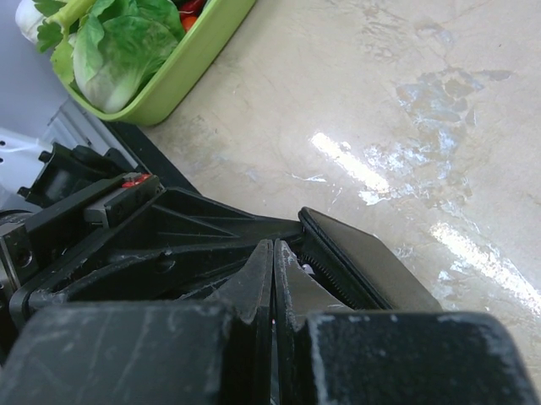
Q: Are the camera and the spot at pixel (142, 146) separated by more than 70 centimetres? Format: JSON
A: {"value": false}
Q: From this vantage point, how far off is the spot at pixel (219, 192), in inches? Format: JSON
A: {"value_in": 18}
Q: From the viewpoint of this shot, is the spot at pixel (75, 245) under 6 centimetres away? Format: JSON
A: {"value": false}
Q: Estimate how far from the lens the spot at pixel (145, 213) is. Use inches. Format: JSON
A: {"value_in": 6}
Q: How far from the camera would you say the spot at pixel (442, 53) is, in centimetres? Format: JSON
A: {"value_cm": 39}
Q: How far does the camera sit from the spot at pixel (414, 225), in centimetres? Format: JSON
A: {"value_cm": 36}
